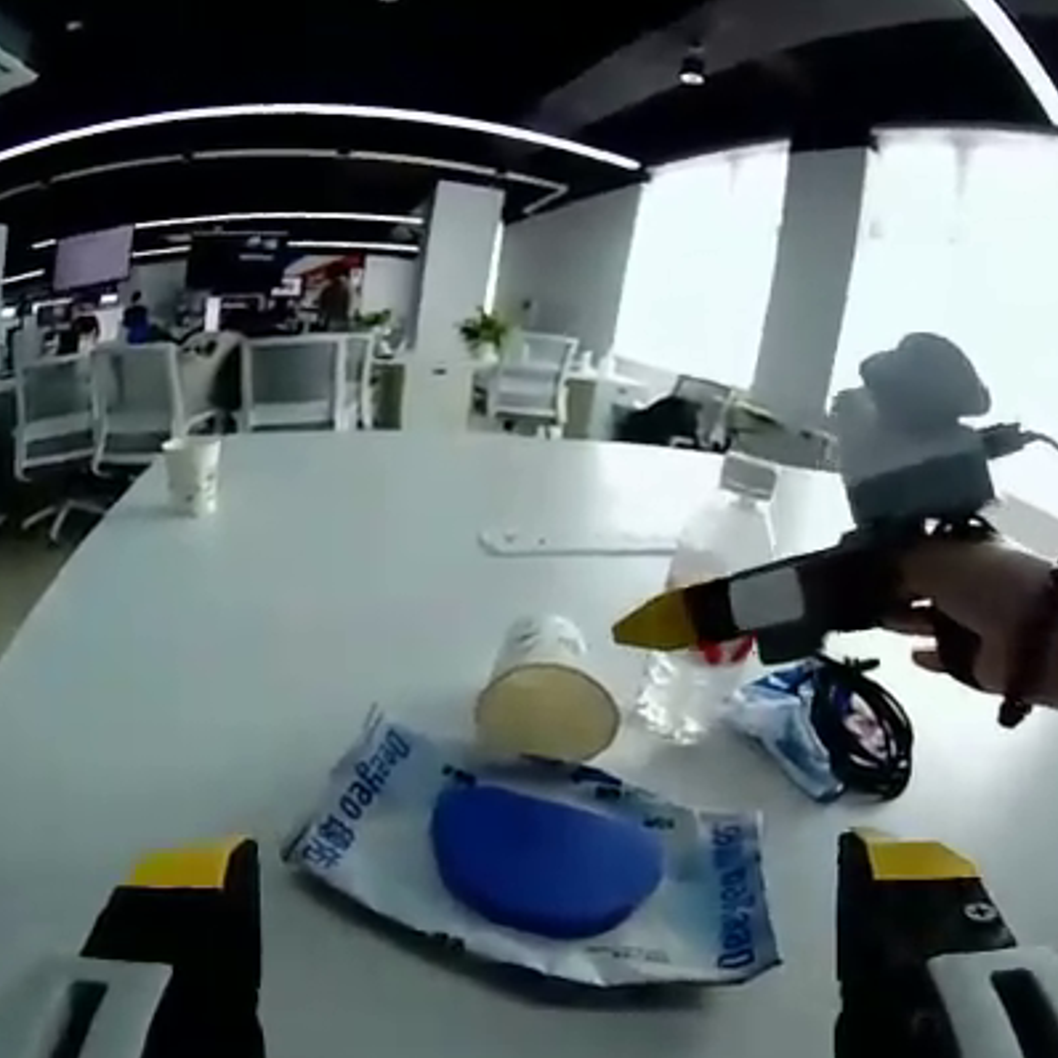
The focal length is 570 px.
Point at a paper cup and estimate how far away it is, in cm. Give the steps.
Location: (543, 705)
Endpoints: (486, 681), (608, 692)
Span in the image = sqrt((608 - 486)^2 + (692 - 681)^2) = 122 px
Real span: about 6.2 cm
Depth = focal length * real span / span in the image = 570 * 6.2 / 122 = 29.0 cm
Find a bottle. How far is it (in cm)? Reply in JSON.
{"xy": [684, 687], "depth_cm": 31.2}
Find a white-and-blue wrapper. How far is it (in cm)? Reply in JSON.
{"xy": [703, 926], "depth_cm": 21.0}
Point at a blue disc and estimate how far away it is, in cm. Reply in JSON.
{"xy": [548, 867], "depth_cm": 23.0}
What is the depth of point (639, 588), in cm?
53.8
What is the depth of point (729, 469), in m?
0.27
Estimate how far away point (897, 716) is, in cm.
35.3
